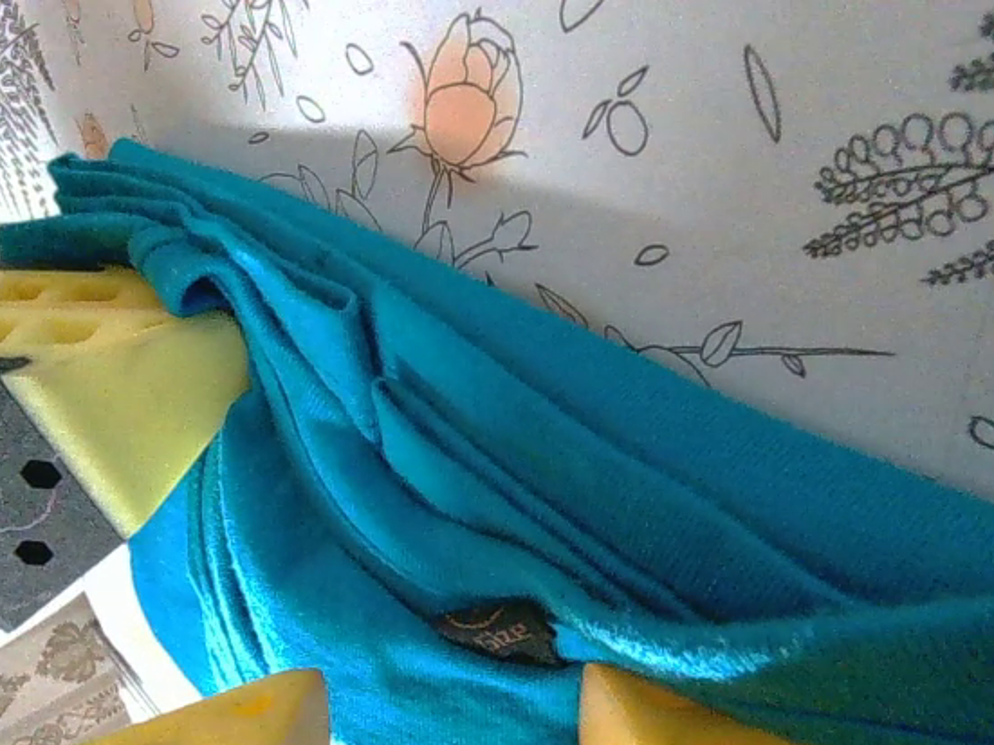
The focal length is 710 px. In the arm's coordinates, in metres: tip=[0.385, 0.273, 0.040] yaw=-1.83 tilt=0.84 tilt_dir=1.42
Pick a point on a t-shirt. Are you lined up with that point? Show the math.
T-shirt: at (589, 489)
Spot straight below the gripper: (493, 673)
Offset right in the image ≈ 0.007 m
Offset up in the image ≈ 0.030 m
Image right, in the arm's axes = (cos(yaw), sin(yaw)) = (cos(-1.83), sin(-1.83)) = (-0.256, -0.967)
Image up, in the arm's axes = (-sin(yaw), cos(yaw)) = (0.967, -0.256)
Move = offset right × image right + offset up × image up = 0.007 × (-0.256, -0.967) + 0.030 × (0.967, -0.256) = (0.027, -0.014) m
Target = tip + move = (0.385, 0.273) + (0.027, -0.014) = (0.412, 0.259) m
Length of the move = √(0.027² + (-0.014)²) = 0.030 m
Lined up (within 0.02 m)? 0.030 ≥ 0.02, so no
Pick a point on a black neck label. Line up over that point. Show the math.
Black neck label: at (498, 628)
Spot straight below the gripper: (493, 673)
Offset right in the image ≈ -0.001 m
Offset up in the image ≈ 0.007 m
Image right, in the arm's axes = (cos(yaw), sin(yaw)) = (cos(-1.83), sin(-1.83)) = (-0.256, -0.967)
Image up, in the arm's axes = (-sin(yaw), cos(yaw)) = (0.967, -0.256)
Move = offset right × image right + offset up × image up = -0.001 × (-0.256, -0.967) + 0.007 × (0.967, -0.256) = (0.007, -0.001) m
Target = tip + move = (0.385, 0.273) + (0.007, -0.001) = (0.392, 0.272) m
Length of the move = √(0.007² + (-0.001)²) = 0.007 m
Lined up before the move (within 0.02 m)? 0.007 < 0.02, so yes
